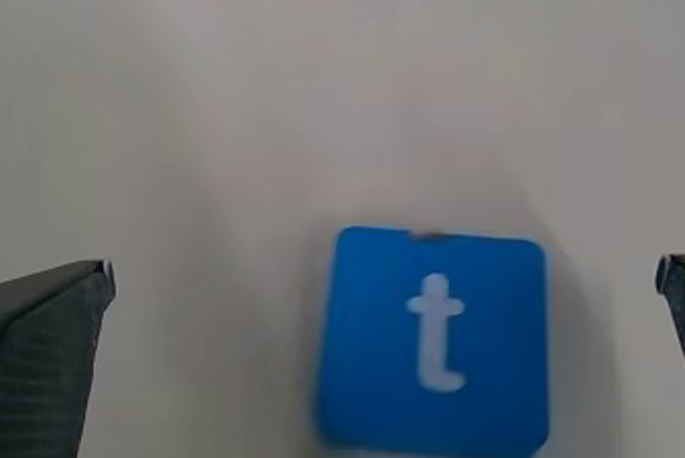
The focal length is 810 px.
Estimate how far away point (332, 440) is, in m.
0.11
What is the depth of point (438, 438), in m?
0.10
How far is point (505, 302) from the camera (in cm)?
11.1
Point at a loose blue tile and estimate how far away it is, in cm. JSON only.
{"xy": [431, 338], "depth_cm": 10.8}
